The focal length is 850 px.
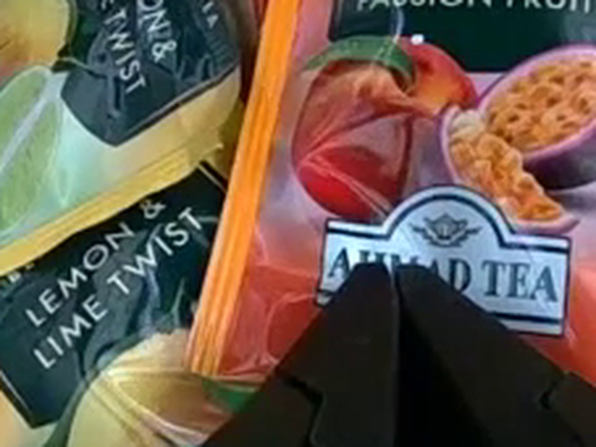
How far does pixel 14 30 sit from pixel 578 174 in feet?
0.277

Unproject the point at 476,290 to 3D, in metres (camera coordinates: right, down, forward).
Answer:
(0.020, 0.007, 0.096)

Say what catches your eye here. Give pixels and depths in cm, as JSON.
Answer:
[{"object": "brand logo", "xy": [437, 235], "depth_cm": 9.8}]

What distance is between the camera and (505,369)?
0.075 m

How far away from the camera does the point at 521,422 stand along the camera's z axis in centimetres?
6.6

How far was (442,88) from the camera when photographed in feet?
0.333

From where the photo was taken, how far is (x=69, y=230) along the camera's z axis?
11.3cm

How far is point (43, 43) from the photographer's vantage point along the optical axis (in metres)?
0.124

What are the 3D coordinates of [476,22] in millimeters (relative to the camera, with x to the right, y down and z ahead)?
(22, -25, 103)

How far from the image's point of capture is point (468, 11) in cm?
10.4

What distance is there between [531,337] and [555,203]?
1.5 centimetres

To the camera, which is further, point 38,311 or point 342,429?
point 38,311

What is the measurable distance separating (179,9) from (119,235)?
0.033 m

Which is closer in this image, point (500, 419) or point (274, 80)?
point (500, 419)

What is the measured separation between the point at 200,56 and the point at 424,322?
0.162 feet

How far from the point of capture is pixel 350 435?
64 millimetres

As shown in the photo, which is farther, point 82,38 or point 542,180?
point 82,38

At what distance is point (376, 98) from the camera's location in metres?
0.104
